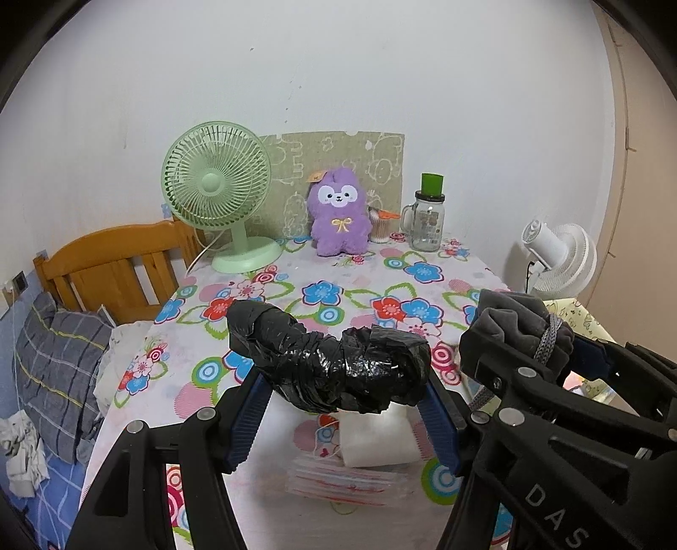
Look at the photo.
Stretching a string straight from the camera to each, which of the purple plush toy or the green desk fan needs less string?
The green desk fan.
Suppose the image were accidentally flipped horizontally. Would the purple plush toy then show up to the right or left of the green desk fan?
Left.
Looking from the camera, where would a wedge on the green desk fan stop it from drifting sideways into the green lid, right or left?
Right.
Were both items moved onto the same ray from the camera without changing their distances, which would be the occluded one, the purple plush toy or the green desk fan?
The purple plush toy.
